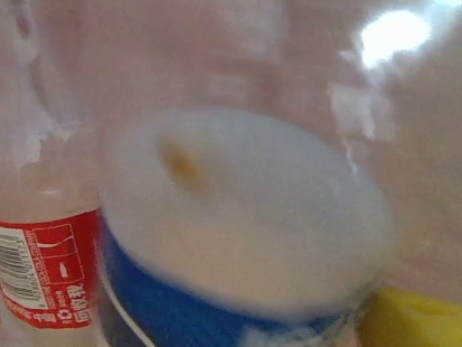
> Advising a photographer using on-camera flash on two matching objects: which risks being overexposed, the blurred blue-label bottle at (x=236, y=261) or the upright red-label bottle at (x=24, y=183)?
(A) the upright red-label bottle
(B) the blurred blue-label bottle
B
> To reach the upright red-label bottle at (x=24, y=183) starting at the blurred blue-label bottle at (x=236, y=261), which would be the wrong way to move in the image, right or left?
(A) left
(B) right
B
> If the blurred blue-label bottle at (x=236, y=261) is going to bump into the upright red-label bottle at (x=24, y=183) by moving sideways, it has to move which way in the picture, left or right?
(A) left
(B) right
A
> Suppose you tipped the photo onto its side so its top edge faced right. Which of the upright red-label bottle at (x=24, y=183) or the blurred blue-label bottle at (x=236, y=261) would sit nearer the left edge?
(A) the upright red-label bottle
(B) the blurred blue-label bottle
B
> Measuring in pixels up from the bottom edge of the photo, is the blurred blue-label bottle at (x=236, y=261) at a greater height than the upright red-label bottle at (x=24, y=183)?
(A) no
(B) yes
A
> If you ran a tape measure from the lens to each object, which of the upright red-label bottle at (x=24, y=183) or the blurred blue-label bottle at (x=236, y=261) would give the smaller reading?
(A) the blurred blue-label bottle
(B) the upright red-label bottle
A
